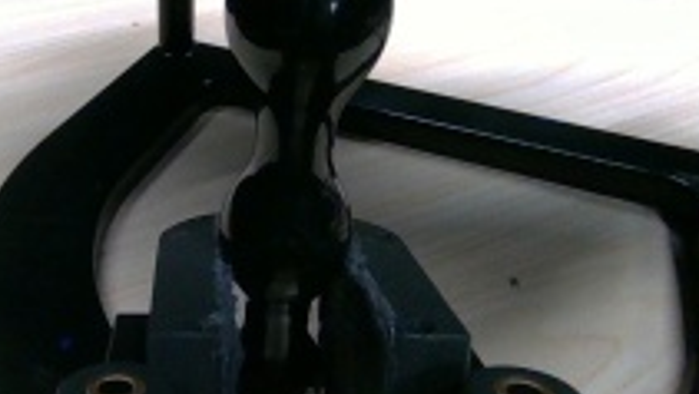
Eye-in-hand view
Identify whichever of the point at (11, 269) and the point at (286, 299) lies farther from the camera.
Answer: The point at (11, 269)
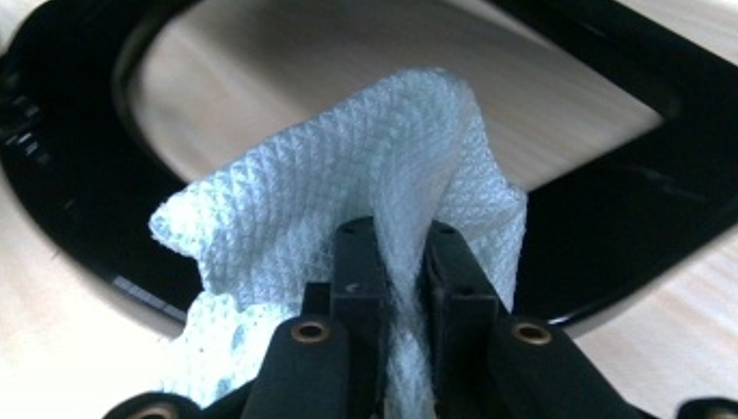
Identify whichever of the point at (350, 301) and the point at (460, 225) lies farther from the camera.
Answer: The point at (460, 225)
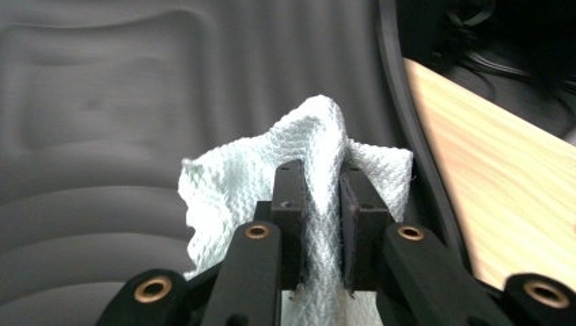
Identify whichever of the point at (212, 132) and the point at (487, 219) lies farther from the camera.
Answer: The point at (212, 132)
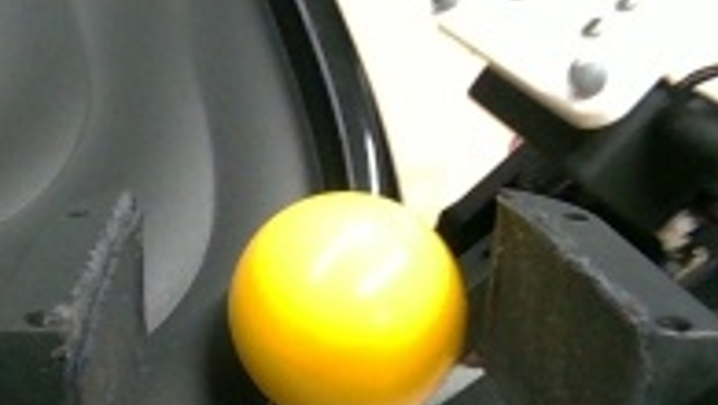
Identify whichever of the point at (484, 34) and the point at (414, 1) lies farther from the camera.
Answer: The point at (414, 1)
